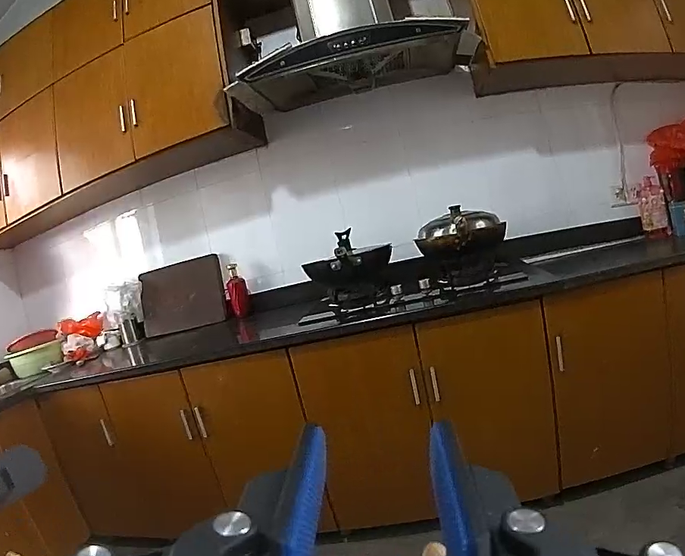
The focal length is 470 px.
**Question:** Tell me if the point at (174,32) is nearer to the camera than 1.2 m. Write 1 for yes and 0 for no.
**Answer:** 0

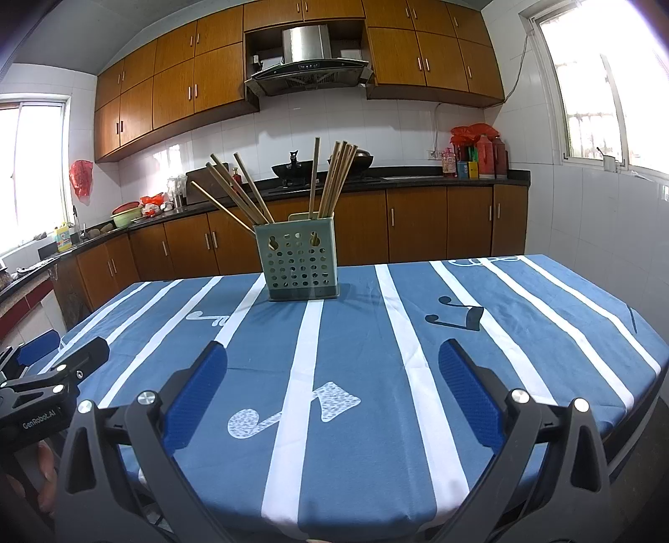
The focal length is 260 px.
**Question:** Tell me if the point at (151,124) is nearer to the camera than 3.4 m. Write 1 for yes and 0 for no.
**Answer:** 1

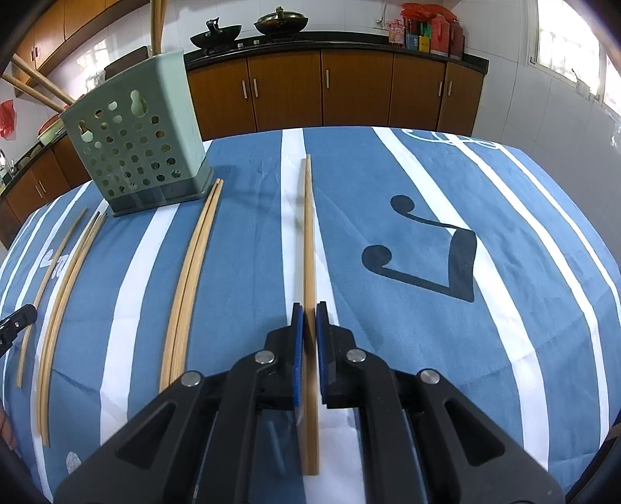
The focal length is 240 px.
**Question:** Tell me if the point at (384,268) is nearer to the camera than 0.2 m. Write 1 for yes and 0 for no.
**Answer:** 1

